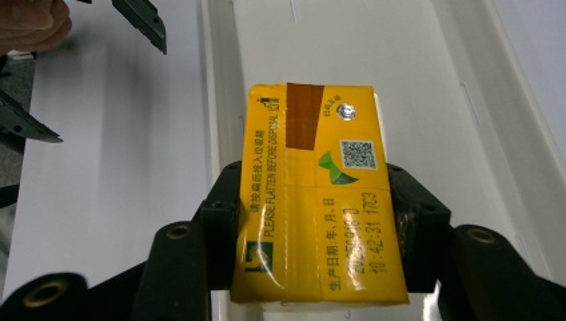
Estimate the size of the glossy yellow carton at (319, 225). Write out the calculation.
True span ≈ 6.2 cm
Endpoints: (319, 86), (319, 301)
Span in the image = 301 − 86 = 215 px
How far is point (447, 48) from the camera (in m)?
0.232
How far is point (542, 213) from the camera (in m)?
0.173
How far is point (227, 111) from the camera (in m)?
0.208
